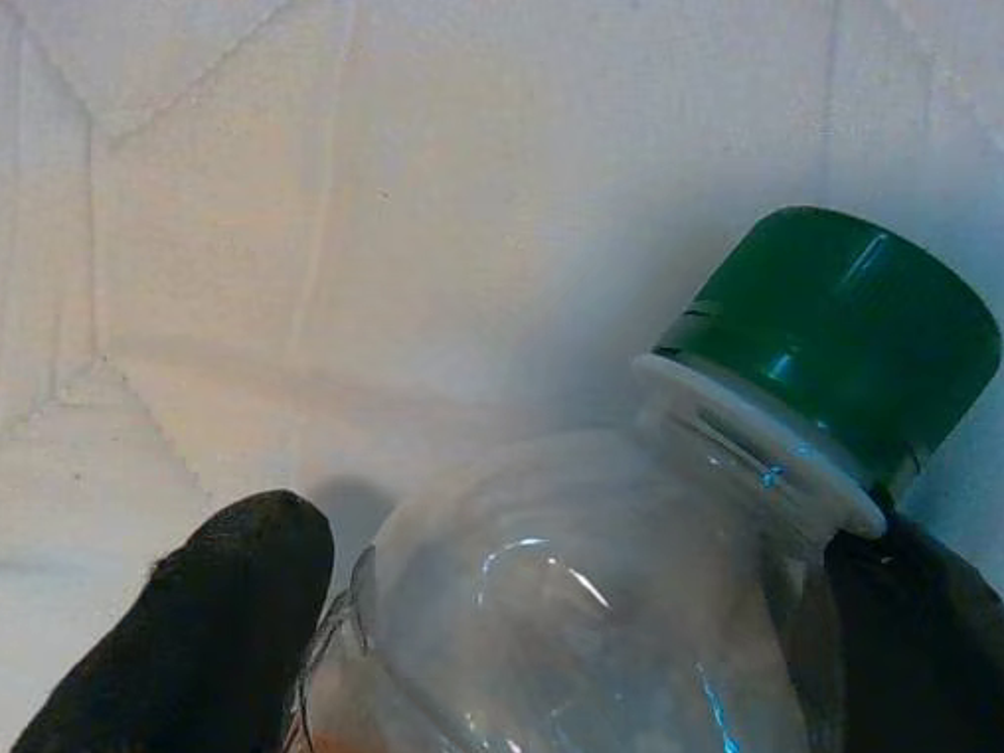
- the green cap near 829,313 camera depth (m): 0.077
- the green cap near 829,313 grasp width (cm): 2.9
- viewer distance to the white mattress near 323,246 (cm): 12.2
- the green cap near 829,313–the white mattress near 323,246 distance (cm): 7.6
